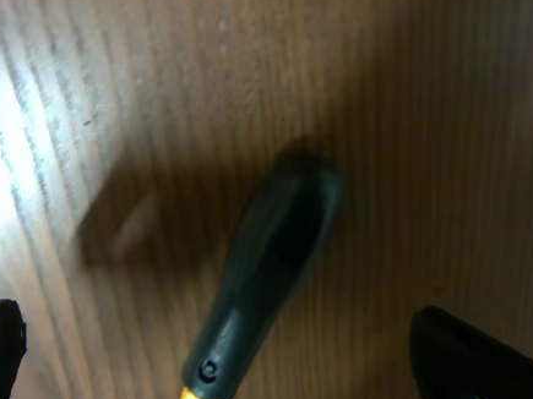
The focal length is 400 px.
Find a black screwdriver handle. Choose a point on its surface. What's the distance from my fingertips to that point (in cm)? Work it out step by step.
Where the fingertips would meet: at (213, 325), depth ~ 9.5 cm
Black screwdriver handle: at (293, 208), depth ~ 9.8 cm
Ahead = object depth - fingertip depth = 9.8 - 9.5 = 0.3 cm
Right of the fingertips ~ 1.9 cm
Down from the fingertips ~ -2.8 cm
Straight-line distance = sqrt(ahead**2 + right**2 + down**2) = sqrt(0.3**2 + 1.9**2 + (-2.8)**2) = 3.4 cm
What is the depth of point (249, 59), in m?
0.102
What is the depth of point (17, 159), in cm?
10.5
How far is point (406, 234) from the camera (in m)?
0.123
